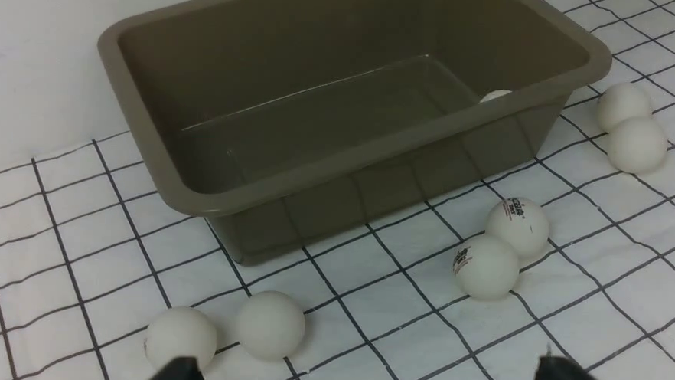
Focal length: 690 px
- Range to point (x=17, y=158)?
A) 2242 mm
B) 542 mm
C) 1103 mm
D) 4559 mm
- B
- Depth estimate for point (x=151, y=316), please.
A) 609 mm
B) 429 mm
- B
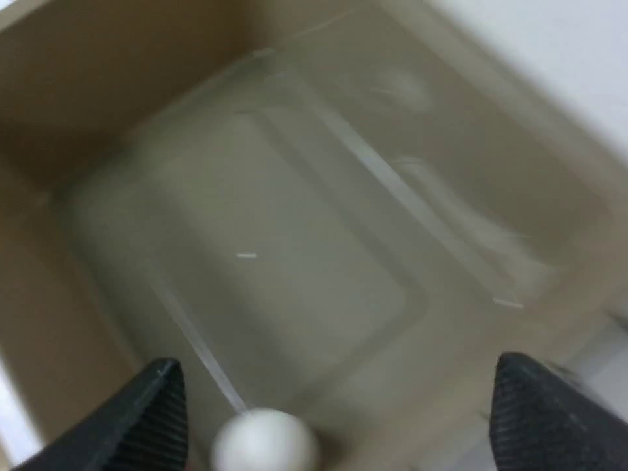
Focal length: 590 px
- Range to point (x=273, y=254)?
A) 614 mm
B) 1168 mm
C) 2219 mm
D) 323 mm
- D
- Depth estimate for point (x=285, y=218), please.
A) 331 mm
B) 154 mm
- A
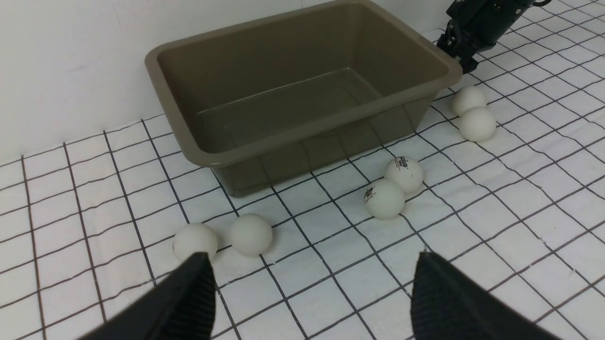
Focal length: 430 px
- Range to point (x=122, y=154)?
A) 508 mm
B) 318 mm
C) 812 mm
D) 199 mm
- A
- Depth estimate for point (x=225, y=233), please.
A) 1666 mm
B) 1054 mm
C) 667 mm
D) 422 mm
- D
